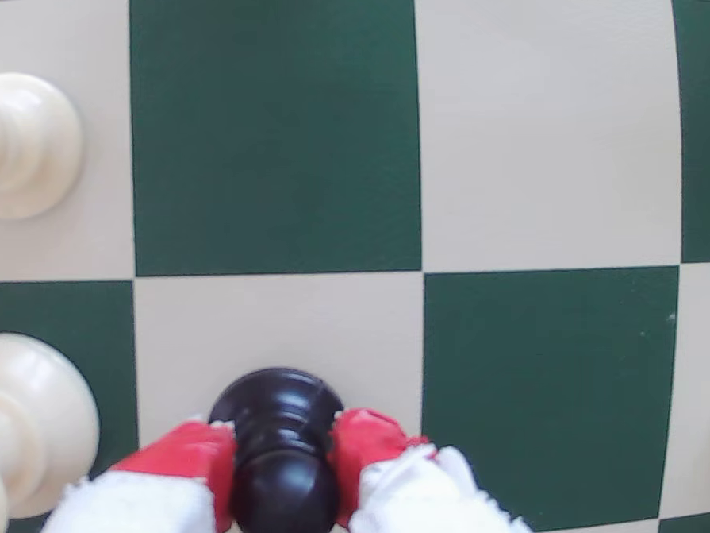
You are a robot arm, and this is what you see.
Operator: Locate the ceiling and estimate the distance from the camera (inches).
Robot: This photo doesn't show any ceiling.
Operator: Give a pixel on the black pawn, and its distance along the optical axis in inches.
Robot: (280,399), 4.6 inches
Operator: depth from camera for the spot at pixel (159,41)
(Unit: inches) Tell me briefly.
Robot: It's roughly 4.8 inches from the lens.
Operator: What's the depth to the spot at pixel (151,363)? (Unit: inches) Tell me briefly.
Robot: I'd say 4.9 inches.
